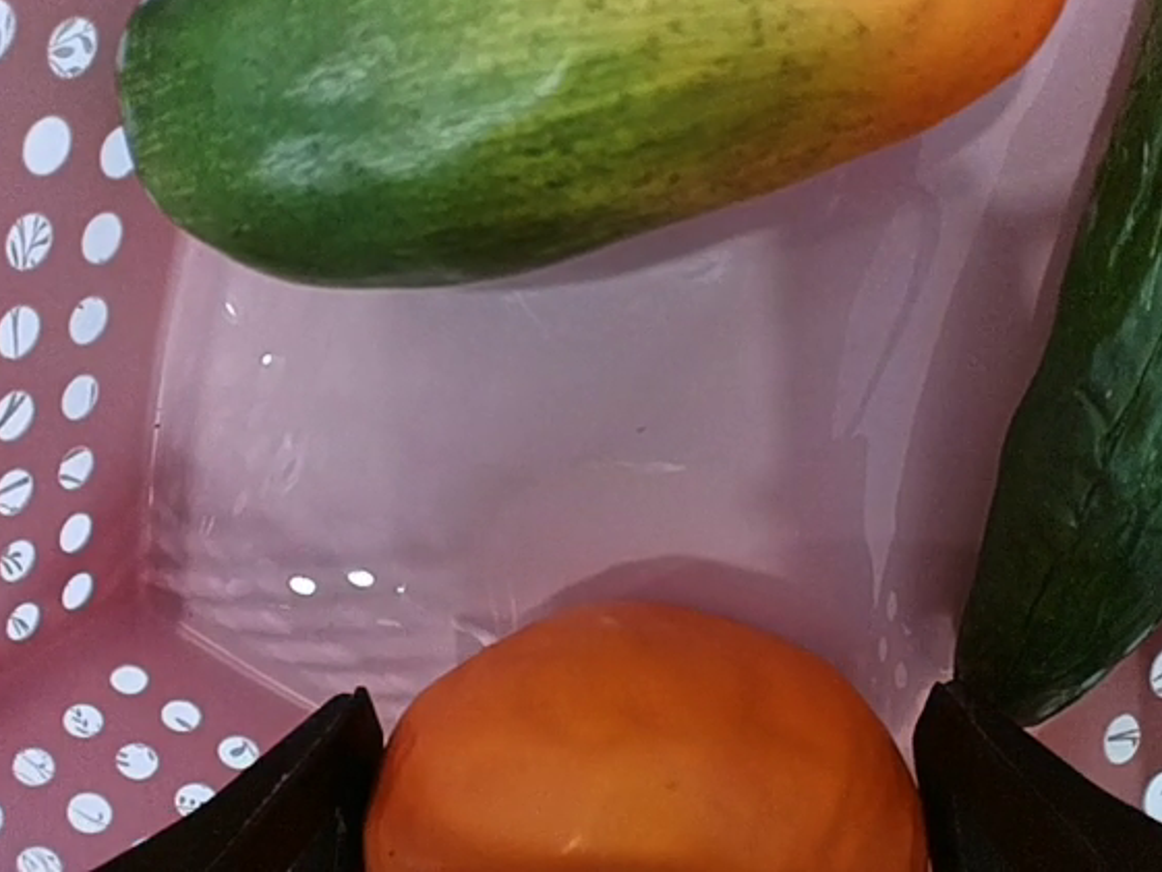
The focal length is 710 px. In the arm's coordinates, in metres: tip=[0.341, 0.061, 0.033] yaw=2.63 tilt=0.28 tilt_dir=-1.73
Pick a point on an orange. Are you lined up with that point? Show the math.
Orange: at (647, 750)
Spot straight below the gripper: (660, 645)
Gap right in the picture ≈ 0.002 m
Gap up in the picture ≈ 0.017 m (measured in the arm's xy plane; from this camera angle, the point appears below the landing spot)
Picture right, in the arm's axes = (cos(yaw), sin(yaw)) = (cos(2.63), sin(2.63)) = (-0.872, 0.490)
Picture up, in the arm's axes = (-sin(yaw), cos(yaw)) = (-0.490, -0.872)
Move = gap right × picture right + gap up × picture up = 0.002 × (-0.872, 0.490) + 0.017 × (-0.490, -0.872) = (-0.010, -0.014) m
Target = tip + move = (0.341, 0.061) + (-0.010, -0.014) = (0.331, 0.047) m
Length of the move = √((-0.010)² + (-0.014)²) = 0.017 m
Lined up (within 0.02 m)? 0.017 < 0.02, so yes
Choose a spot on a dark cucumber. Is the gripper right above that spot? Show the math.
Dark cucumber: at (1154, 336)
Spot straight below the gripper: (660, 645)
Gap right in the picture ≈ 0.063 m
Gap up in the picture ≈ 0.059 m
Picture right, in the arm's axes = (cos(yaw), sin(yaw)) = (cos(2.63), sin(2.63)) = (-0.872, 0.490)
Picture up, in the arm's axes = (-sin(yaw), cos(yaw)) = (-0.490, -0.872)
Move = gap right × picture right + gap up × picture up = 0.063 × (-0.872, 0.490) + 0.059 × (-0.490, -0.872) = (-0.084, -0.021) m
Target = tip + move = (0.341, 0.061) + (-0.084, -0.021) = (0.257, 0.040) m
Length of the move = √((-0.084)² + (-0.021)²) = 0.087 m
Lined up (within 0.02 m)? 0.087 ≥ 0.02, so no
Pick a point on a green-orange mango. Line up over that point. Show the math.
Green-orange mango: at (597, 46)
Spot straight below the gripper: (660, 645)
Gap right in the picture ≈ 0.000 m
Gap up in the picture ≈ 0.085 m
Picture right, in the arm's axes = (cos(yaw), sin(yaw)) = (cos(2.63), sin(2.63)) = (-0.872, 0.490)
Picture up, in the arm's axes = (-sin(yaw), cos(yaw)) = (-0.490, -0.872)
Move = gap right × picture right + gap up × picture up = 0.000 × (-0.872, 0.490) + 0.085 × (-0.490, -0.872) = (-0.042, -0.074) m
Target = tip + move = (0.341, 0.061) + (-0.042, -0.074) = (0.299, -0.013) m
Length of the move = √((-0.042)² + (-0.074)²) = 0.085 m
Lined up before moving (within 0.02 m)? 0.085 ≥ 0.02, so no
